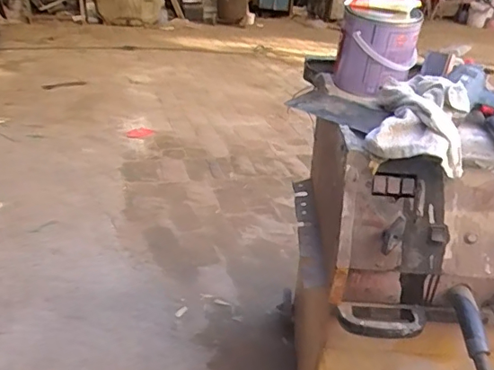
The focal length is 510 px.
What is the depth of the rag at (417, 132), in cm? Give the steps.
Endpoints: (364, 138), (462, 164)
Actual span ~ 18.2 cm
Span in the image = sqrt((462 - 364)**2 + (164 - 138)**2) = 101 px
Depth = focal length * actual span / span in the image = 510 * 18.2 / 101 = 91.9 cm
